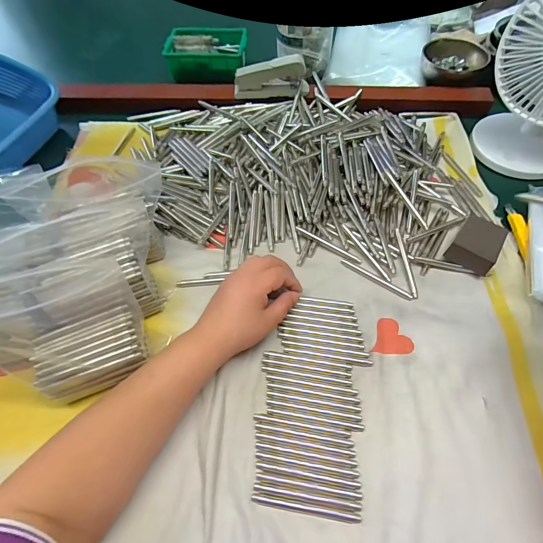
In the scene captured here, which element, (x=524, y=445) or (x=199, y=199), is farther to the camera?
(x=199, y=199)

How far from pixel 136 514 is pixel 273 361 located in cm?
18.0

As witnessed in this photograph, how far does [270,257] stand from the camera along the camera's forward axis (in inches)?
14.88

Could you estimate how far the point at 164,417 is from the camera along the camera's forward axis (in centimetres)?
30.5

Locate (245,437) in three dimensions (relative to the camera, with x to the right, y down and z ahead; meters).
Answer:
(-0.025, 0.159, 0.331)

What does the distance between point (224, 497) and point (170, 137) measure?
0.51 m

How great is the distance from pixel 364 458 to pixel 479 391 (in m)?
0.14

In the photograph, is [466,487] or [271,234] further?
[271,234]

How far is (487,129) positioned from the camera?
1.795ft

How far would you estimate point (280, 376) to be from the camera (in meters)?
0.36

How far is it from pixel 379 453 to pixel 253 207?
0.32m

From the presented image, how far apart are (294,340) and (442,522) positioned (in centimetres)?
20.1

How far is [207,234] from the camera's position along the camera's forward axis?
1.488ft

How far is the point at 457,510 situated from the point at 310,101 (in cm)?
58.4

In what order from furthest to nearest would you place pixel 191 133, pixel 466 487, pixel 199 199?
pixel 191 133 > pixel 199 199 > pixel 466 487

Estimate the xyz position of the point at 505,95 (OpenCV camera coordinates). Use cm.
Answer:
(30.9, -23.3, 45.5)

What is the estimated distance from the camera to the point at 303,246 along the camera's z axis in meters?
0.45

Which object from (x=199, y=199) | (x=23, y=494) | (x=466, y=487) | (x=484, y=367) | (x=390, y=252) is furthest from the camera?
(x=199, y=199)

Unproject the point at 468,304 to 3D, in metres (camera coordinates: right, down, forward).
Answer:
(0.227, 0.038, 0.396)

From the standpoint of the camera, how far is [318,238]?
17.77 inches

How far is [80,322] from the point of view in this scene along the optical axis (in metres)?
0.34

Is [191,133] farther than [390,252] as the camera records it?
Yes

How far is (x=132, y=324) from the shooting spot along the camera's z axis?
346 mm
